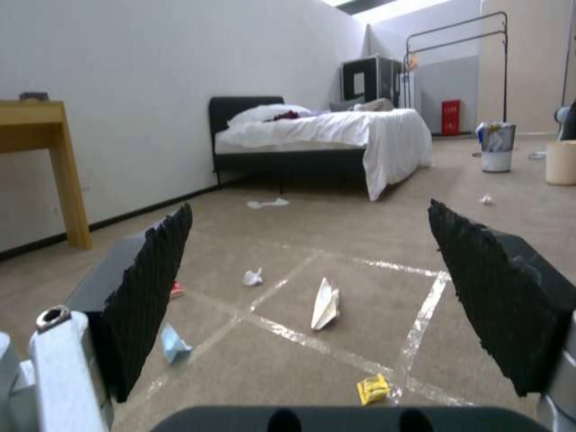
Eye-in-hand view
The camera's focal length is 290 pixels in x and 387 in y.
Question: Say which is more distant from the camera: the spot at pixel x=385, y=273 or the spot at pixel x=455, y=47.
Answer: The spot at pixel x=455, y=47 lies farther out.

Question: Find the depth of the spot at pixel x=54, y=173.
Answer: About 220 cm from the camera.

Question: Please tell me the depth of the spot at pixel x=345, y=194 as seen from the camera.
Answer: 274 cm from the camera.

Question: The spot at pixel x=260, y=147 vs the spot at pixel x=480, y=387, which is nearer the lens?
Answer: That would be the spot at pixel x=480, y=387.

